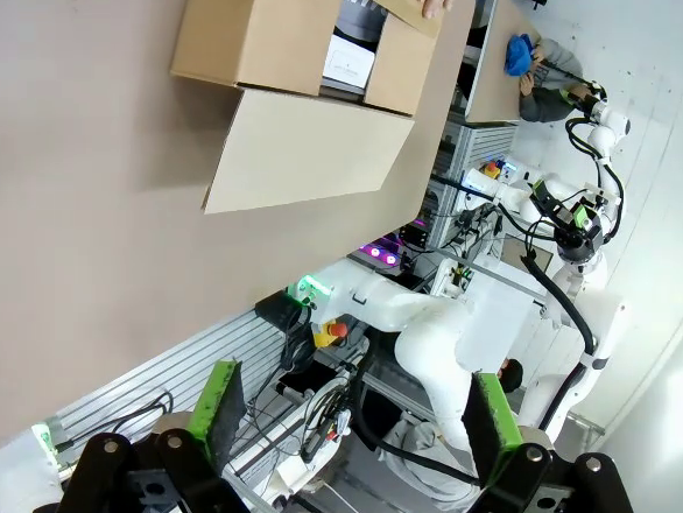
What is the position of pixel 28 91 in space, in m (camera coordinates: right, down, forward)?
(-0.248, -0.135, 0.252)

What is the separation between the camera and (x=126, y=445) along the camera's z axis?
9.0cm

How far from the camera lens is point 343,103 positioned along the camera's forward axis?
0.443 meters

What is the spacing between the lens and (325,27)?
36.4cm

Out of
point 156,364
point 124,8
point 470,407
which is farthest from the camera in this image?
point 156,364

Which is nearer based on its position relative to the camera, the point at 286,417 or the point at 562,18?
the point at 286,417

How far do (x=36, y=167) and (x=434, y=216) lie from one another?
5.941 ft

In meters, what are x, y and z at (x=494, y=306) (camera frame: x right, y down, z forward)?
(0.780, 0.247, 2.044)

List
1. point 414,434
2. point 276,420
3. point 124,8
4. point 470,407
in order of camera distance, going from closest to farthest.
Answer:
point 470,407
point 124,8
point 276,420
point 414,434

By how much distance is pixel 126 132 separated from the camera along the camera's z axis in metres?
0.351

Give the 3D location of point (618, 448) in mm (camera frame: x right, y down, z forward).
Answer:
(2395, 1620, 2813)

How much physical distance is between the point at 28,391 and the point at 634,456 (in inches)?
143.31

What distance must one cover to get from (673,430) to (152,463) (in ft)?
10.732

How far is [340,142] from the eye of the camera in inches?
18.57

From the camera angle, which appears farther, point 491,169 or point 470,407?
point 491,169

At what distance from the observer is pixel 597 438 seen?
322.7cm

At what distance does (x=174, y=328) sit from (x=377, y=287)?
20.50 inches

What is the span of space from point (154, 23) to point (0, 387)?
15.10 inches

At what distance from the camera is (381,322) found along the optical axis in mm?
935

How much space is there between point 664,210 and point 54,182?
342.3 cm

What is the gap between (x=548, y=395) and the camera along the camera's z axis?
739mm

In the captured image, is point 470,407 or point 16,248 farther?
point 16,248

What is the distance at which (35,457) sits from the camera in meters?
0.408
